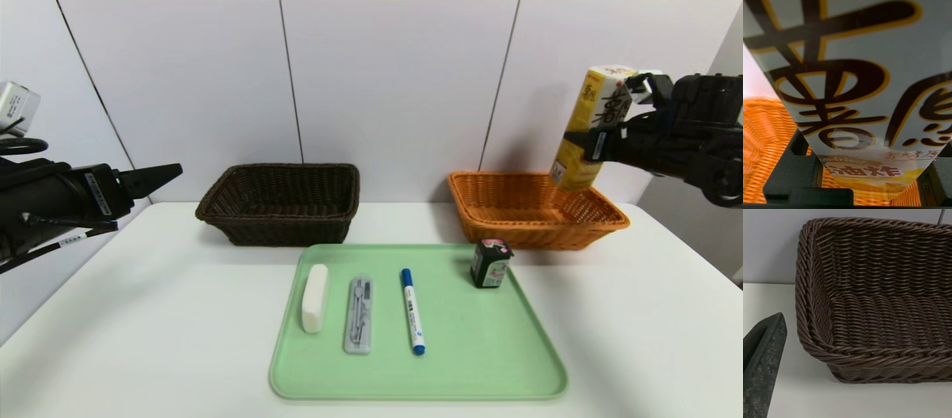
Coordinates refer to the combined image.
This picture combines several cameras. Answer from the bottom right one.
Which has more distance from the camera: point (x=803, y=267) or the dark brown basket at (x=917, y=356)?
Point (x=803, y=267) is farther.
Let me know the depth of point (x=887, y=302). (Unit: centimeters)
45.6cm or so.
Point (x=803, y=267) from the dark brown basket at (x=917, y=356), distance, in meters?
0.144m or so.
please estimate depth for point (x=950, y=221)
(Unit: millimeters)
Around 420mm.
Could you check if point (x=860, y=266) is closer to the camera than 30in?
yes
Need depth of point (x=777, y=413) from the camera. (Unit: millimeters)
Looks like 351mm.
